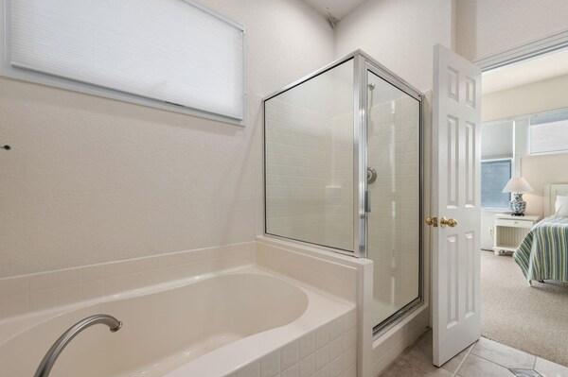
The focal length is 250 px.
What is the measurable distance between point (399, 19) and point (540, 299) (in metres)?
2.96

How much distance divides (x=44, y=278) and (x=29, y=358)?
34cm

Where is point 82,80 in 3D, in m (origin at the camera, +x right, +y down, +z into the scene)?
(-1.05, -0.56, 1.33)

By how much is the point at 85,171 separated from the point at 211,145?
73cm

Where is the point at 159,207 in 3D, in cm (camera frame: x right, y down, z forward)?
(-78, 12, 157)

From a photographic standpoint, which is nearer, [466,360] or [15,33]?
[15,33]

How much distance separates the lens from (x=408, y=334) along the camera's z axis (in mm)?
1702

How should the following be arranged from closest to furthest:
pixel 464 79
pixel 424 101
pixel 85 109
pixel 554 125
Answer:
1. pixel 85 109
2. pixel 464 79
3. pixel 424 101
4. pixel 554 125

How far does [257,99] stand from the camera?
2.03 m

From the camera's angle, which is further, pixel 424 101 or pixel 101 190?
pixel 424 101

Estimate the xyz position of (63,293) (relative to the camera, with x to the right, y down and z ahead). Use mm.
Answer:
(-1118, 535, 1269)

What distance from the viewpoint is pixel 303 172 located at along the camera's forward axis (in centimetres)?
229

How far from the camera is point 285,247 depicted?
1.74 meters

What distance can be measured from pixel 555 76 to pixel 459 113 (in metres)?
3.99

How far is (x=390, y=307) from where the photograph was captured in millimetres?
1731

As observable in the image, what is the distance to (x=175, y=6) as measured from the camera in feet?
5.33

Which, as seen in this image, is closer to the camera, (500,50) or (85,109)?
(85,109)

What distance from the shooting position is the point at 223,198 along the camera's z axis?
184cm

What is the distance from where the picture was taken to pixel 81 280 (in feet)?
4.32

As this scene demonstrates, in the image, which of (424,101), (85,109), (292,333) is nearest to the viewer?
(292,333)

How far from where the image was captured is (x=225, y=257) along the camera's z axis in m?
1.83

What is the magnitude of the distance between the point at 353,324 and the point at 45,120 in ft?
6.08

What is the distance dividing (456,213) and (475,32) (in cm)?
140
